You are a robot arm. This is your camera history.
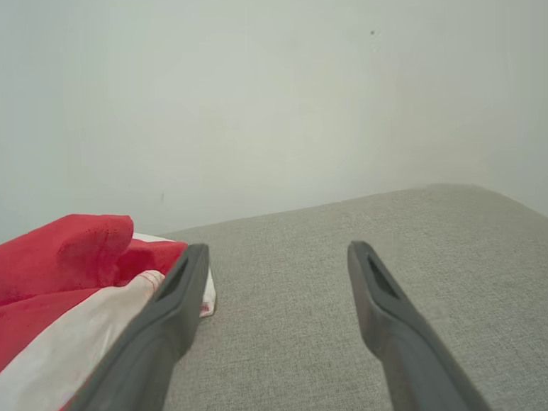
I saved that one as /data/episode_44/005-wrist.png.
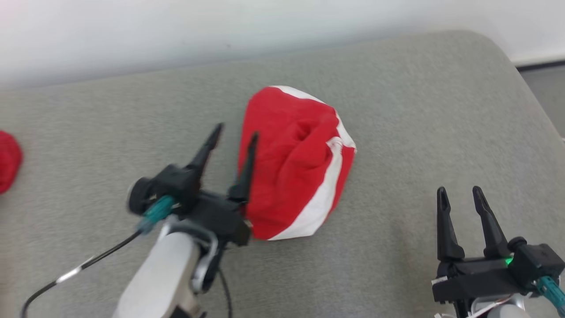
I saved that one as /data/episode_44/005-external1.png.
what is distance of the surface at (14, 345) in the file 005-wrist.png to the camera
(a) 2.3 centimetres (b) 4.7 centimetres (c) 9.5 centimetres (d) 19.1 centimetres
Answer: (d)
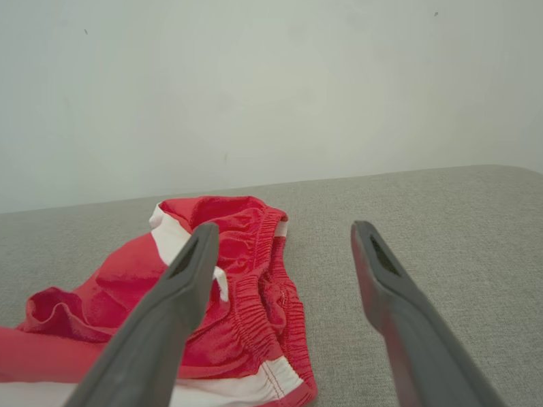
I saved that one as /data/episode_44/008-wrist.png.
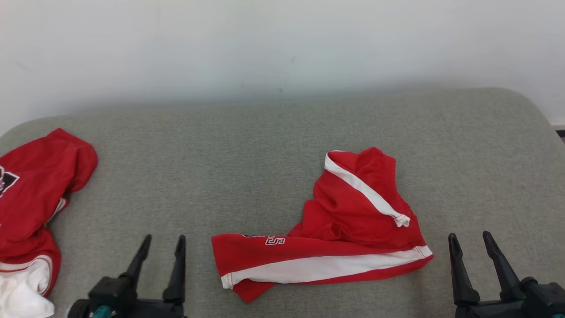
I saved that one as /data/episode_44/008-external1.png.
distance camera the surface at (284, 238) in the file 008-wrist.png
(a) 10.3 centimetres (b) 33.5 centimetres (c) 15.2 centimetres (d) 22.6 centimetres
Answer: (b)
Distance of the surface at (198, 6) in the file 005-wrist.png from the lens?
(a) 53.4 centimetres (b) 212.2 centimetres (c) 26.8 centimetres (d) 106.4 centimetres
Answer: (a)
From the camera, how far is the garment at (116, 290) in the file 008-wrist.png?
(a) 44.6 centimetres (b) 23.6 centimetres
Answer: (b)
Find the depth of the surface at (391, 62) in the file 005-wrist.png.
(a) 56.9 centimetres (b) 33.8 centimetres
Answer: (a)
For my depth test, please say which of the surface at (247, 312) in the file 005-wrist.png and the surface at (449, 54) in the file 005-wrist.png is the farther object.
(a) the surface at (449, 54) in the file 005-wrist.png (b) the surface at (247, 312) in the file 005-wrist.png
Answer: (a)
